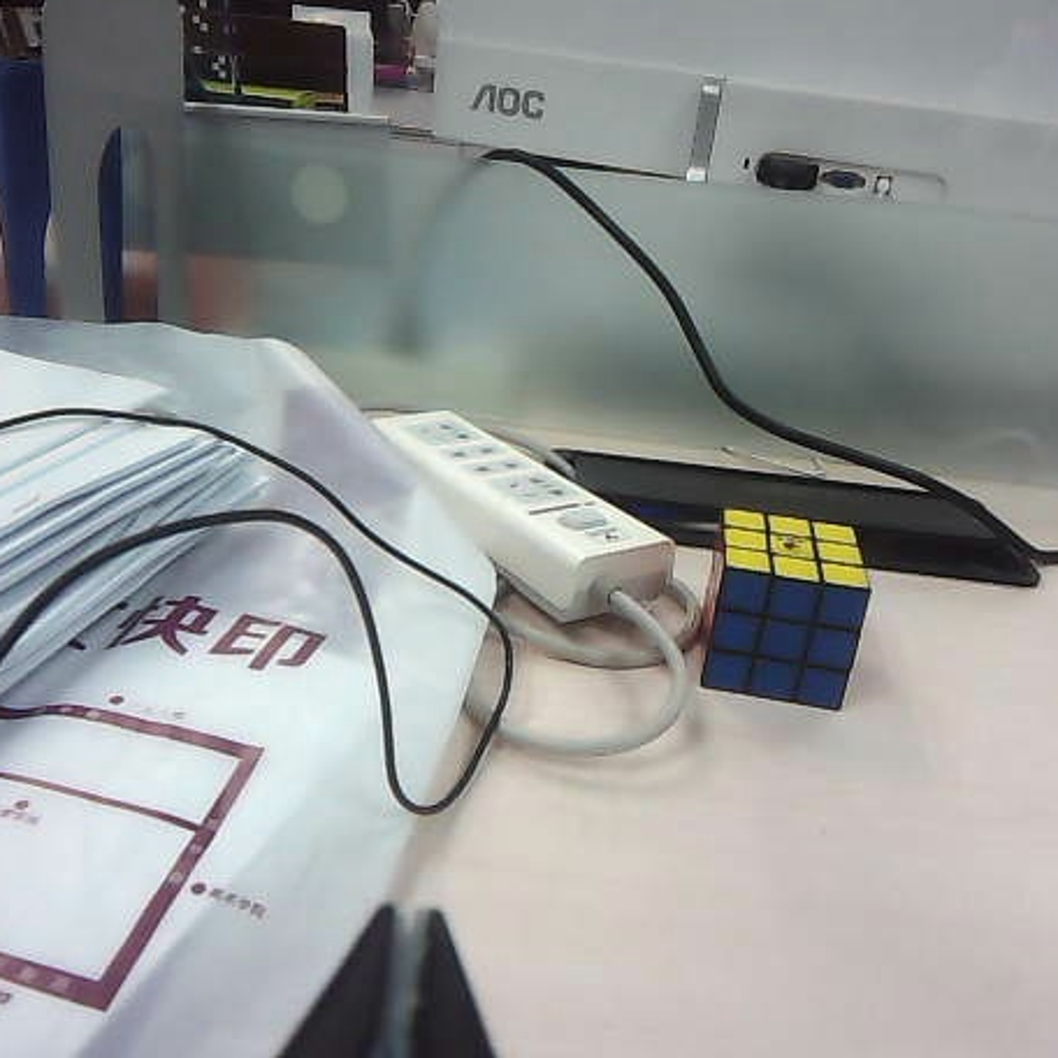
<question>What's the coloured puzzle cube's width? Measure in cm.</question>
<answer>Around 5.8 cm</answer>
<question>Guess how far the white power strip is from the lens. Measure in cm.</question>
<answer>Around 45.0 cm</answer>
